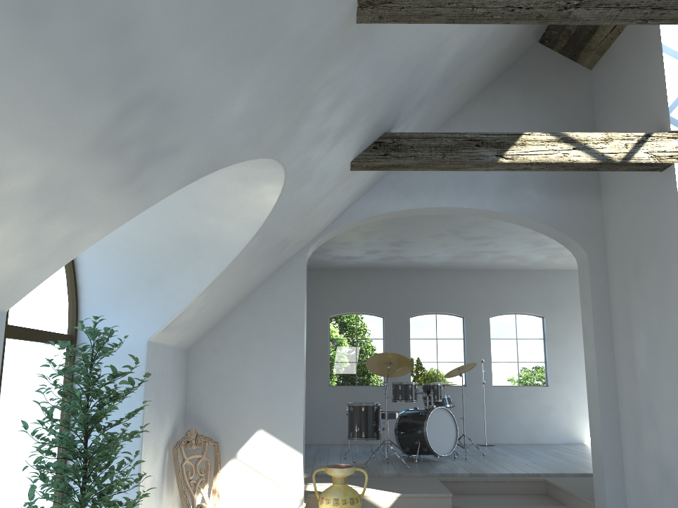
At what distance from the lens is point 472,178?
5.81 meters

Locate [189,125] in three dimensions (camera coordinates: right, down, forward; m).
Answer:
(-0.58, -0.50, 2.41)

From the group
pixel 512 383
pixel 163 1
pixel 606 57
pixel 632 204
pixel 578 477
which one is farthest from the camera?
pixel 512 383

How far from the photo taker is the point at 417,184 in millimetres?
5805

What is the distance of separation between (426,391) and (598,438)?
335 centimetres

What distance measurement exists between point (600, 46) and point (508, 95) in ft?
2.95

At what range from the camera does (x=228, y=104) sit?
98.6 inches

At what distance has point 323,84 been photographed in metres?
3.05

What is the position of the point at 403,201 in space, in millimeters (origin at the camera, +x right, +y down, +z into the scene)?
(596, -488, 5773)

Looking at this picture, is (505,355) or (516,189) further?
(505,355)

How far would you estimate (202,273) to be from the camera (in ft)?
14.2

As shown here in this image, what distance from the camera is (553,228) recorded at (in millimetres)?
5716

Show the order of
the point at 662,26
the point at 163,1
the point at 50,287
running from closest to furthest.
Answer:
the point at 163,1 → the point at 50,287 → the point at 662,26

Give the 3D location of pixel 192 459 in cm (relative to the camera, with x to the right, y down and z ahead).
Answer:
(-125, 176, 532)

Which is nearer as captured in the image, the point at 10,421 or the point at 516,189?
the point at 10,421

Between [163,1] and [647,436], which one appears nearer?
[163,1]

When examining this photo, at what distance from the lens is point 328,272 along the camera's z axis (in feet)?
35.7

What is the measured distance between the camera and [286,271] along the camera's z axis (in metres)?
5.65

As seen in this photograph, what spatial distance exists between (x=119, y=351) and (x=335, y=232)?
2.27 m

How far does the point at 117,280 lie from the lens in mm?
4358

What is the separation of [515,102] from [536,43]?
66 centimetres

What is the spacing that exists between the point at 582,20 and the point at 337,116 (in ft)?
4.52

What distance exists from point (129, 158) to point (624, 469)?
4893mm
